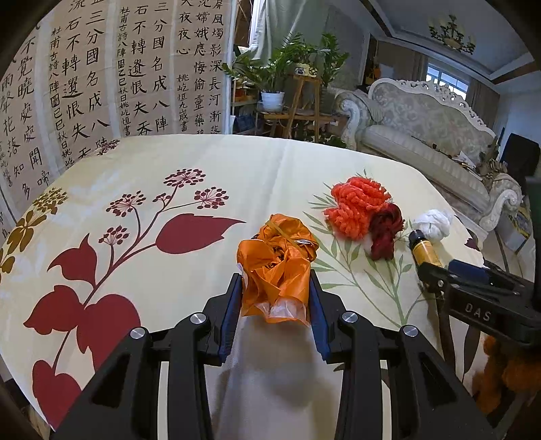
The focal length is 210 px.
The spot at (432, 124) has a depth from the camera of 1.45 metres.
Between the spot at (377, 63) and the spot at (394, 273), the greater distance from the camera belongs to the spot at (377, 63).
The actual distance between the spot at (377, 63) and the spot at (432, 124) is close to 3.82 metres.
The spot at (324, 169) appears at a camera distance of 0.32 metres.
